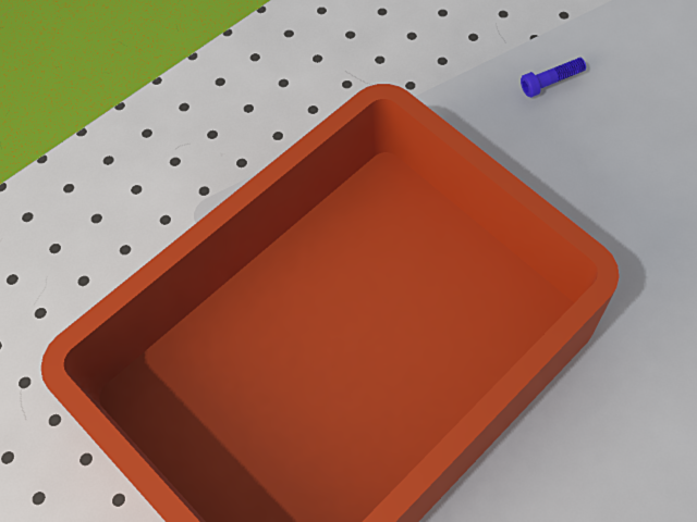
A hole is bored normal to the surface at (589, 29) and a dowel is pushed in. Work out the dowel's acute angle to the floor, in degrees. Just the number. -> 90
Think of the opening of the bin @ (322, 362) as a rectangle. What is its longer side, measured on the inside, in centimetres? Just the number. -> 18.0
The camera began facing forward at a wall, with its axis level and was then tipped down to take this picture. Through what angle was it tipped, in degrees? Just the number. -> 63
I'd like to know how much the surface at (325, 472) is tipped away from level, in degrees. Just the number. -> 0
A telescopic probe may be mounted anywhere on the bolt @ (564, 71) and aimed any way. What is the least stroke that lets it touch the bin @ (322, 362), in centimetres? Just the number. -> 6.8
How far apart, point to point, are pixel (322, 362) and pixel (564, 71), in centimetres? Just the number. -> 20.0
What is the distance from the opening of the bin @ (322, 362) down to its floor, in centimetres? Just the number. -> 4.4
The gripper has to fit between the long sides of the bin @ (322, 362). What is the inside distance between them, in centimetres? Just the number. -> 12.9
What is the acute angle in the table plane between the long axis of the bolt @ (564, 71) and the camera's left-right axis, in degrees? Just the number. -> 24
